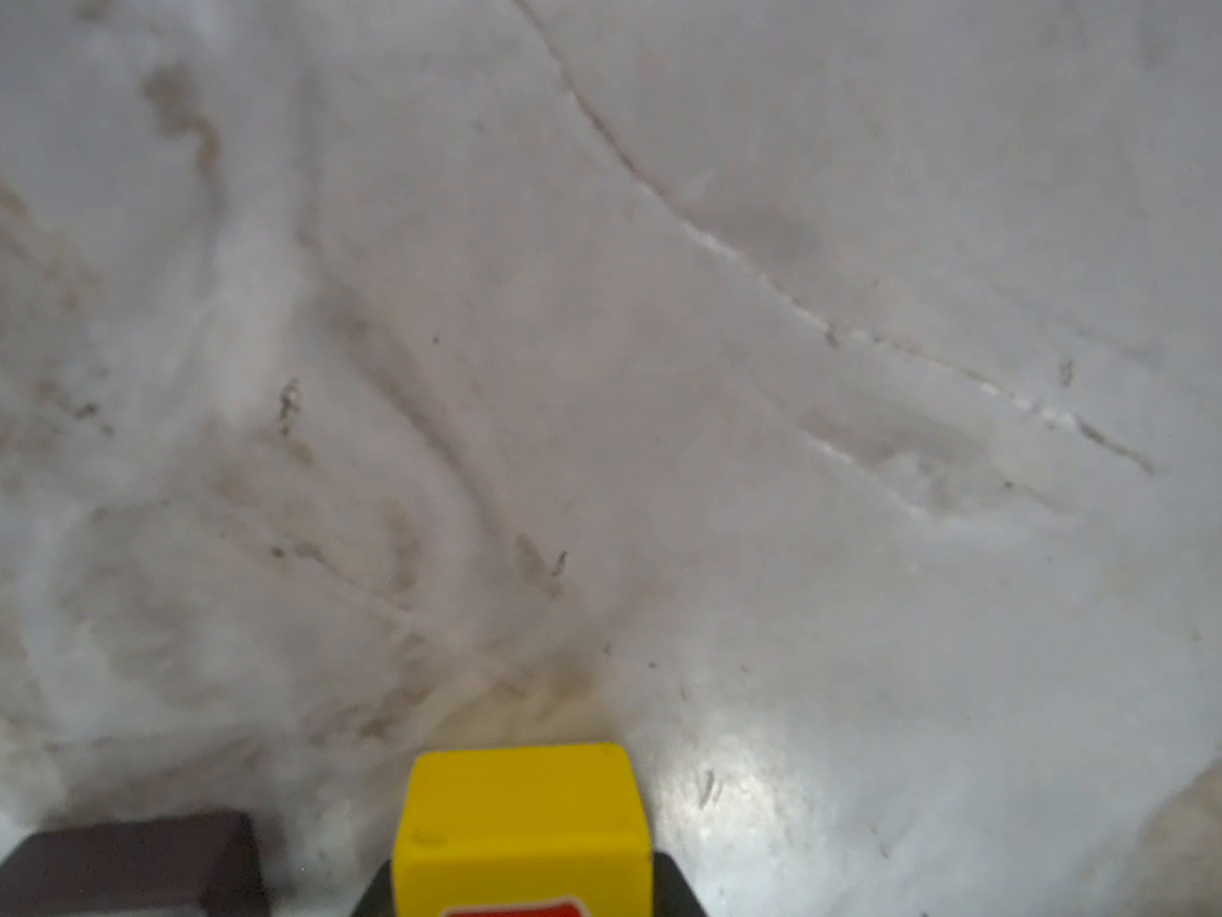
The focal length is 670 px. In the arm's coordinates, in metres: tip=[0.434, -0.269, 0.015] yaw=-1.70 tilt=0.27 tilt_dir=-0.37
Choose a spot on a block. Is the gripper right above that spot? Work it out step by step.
Block: at (520, 852)
Where the gripper would land: (534, 889)
Offset right in the picture ~ -0.002 m
Offset up in the picture ~ 0.018 m
Picture right, in the arm's axes = (cos(yaw), sin(yaw)) = (cos(-1.70), sin(-1.70)) = (-0.129, -0.992)
Picture up, in the arm's axes = (-sin(yaw), cos(yaw)) = (0.992, -0.129)
Move = offset right * picture right + offset up * picture up = -0.002 * (-0.129, -0.992) + 0.018 * (0.992, -0.129) = (0.018, 0.000) m
New position = tip + move = (0.434, -0.269) + (0.018, 0.000) = (0.452, -0.269) m
Distance to move = sqrt(0.018**2 + 0.000**2) = 0.018 m
Lined up (within 0.02 m)? 0.018 < 0.02, so yes
